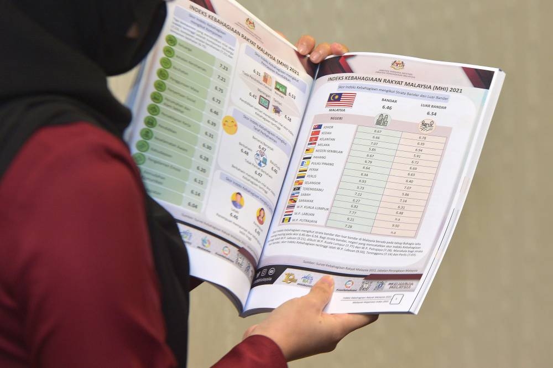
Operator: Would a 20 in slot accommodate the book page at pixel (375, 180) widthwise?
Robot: Yes.
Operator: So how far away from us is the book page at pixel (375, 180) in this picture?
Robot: 40.3 in.
